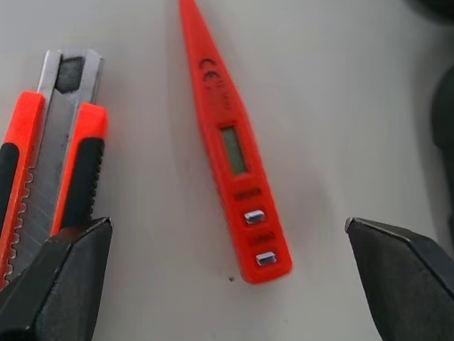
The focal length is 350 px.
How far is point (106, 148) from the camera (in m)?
0.124
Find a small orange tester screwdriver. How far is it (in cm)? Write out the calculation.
Position in the image: (263, 257)
Edge pixels: (205, 144), (251, 131)
Span in the image = sqrt((251 - 205)^2 + (144 - 131)^2) = 48 px
Real span: about 1.6 cm
Depth = focal length * real span / span in the image = 350 * 1.6 / 48 = 11.7 cm
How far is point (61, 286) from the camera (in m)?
0.067
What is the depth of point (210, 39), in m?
0.127
